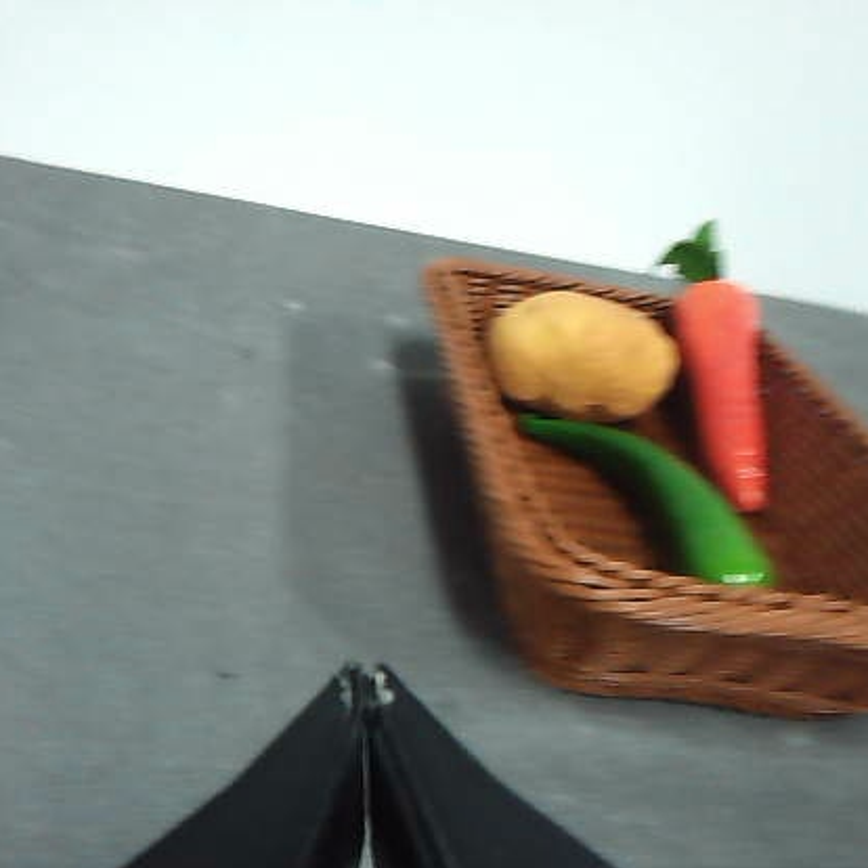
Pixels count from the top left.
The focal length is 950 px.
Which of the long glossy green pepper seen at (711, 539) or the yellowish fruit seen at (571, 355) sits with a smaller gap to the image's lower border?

the long glossy green pepper

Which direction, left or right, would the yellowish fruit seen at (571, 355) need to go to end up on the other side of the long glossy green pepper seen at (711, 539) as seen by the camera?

right

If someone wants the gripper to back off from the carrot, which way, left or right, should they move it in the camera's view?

left

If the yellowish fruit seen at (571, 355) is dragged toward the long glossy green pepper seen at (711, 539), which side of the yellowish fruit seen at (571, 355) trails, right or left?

left

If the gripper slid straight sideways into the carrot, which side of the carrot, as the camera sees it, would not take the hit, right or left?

right

